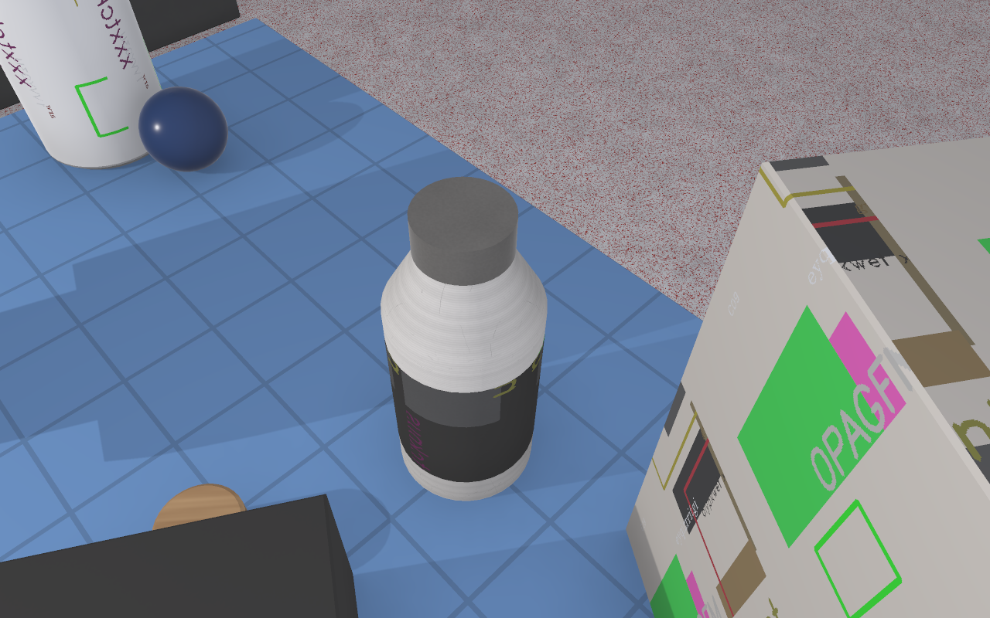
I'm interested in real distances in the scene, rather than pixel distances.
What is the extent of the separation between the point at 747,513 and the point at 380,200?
264 mm

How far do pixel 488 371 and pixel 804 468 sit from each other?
96mm

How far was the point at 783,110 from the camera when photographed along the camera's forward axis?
1.699 meters

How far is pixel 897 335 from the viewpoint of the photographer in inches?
4.46

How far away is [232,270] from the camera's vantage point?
34.8cm

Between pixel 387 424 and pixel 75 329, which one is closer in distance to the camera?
pixel 387 424

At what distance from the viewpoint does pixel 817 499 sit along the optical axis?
13.8cm

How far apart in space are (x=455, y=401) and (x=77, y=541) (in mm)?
151

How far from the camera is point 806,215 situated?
131 mm

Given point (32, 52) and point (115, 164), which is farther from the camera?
point (115, 164)

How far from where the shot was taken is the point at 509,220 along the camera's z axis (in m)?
0.198

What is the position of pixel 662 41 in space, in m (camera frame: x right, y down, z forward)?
(0.427, -0.683, 1.884)

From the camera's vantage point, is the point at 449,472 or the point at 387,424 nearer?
the point at 449,472

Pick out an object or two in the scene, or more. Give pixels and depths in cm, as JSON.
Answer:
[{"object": "ball", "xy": [182, 129], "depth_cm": 36.2}]

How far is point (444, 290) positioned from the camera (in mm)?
203

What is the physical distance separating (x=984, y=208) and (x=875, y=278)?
0.031 meters

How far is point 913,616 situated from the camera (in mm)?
115

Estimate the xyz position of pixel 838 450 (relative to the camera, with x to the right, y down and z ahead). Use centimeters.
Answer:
(6.0, 2.5, 12.9)
